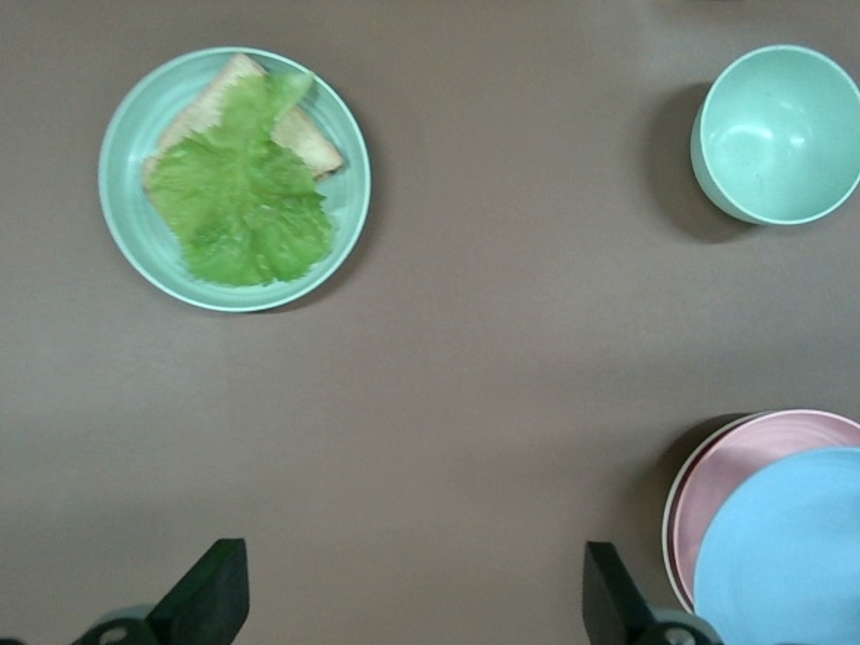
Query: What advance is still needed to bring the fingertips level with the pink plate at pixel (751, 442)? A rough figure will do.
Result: About 0.29 m.
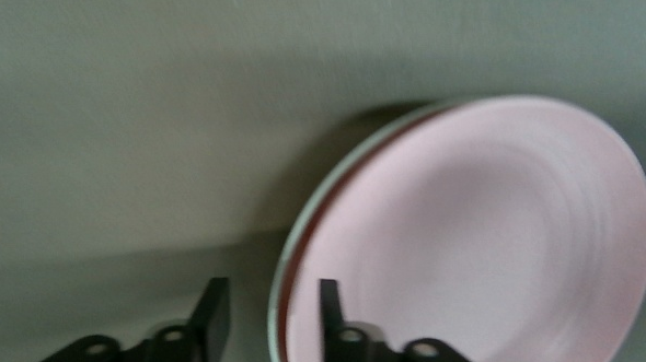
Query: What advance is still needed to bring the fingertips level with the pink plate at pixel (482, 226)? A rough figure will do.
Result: About 0.06 m.
